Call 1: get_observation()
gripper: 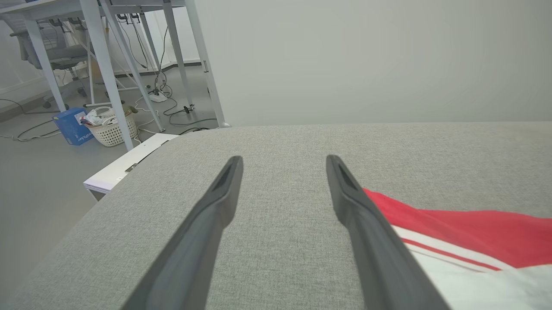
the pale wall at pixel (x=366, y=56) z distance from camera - 54.5 cm
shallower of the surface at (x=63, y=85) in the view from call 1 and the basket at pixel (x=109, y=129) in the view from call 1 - The basket at pixel (x=109, y=129) in the view from call 1
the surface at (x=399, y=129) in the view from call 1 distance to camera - 38.0 cm
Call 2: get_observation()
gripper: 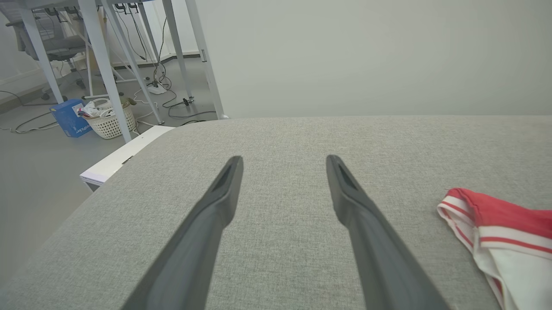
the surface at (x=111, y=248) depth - 21.6 cm
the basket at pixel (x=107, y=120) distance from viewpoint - 117.1 cm
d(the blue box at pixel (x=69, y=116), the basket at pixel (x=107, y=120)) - 33.9 cm
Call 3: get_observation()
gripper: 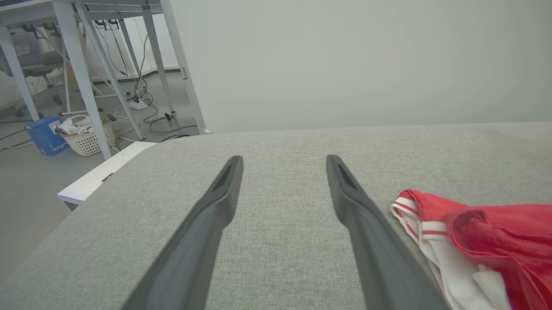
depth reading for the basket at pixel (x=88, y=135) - 113.3 cm
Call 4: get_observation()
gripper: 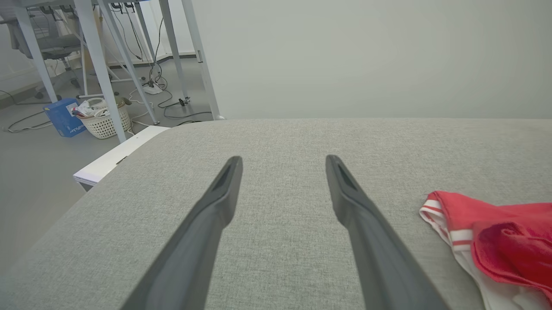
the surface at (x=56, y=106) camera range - 121.8 cm
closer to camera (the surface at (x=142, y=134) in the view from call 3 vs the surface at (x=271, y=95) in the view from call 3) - The surface at (x=271, y=95) in the view from call 3
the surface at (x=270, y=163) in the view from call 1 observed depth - 32.7 cm
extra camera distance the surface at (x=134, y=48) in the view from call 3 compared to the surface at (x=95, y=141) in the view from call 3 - 129.4 cm
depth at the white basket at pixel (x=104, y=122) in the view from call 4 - 117.2 cm
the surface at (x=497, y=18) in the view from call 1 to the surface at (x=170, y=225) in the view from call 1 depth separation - 19.2 cm
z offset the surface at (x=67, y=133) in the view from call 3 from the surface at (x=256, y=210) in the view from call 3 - 86.1 cm
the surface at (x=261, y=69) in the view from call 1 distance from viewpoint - 62.2 cm
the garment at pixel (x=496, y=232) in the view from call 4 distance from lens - 15.8 cm
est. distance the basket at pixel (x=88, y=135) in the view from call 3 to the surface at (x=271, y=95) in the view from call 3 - 114.1 cm
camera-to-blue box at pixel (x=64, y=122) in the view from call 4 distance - 125.3 cm
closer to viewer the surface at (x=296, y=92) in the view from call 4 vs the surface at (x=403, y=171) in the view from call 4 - The surface at (x=403, y=171) in the view from call 4
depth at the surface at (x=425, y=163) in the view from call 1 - 28.6 cm
